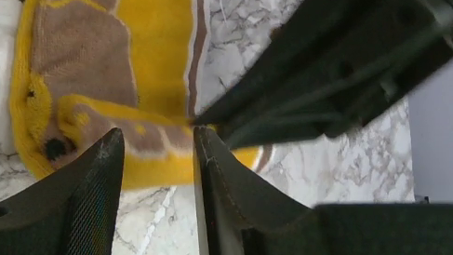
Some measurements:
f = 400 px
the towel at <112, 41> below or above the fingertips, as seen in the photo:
Above.
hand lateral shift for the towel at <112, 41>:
Left 0.029 meters.
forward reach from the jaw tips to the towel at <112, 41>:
0.085 meters.
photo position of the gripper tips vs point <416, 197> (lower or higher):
Higher.
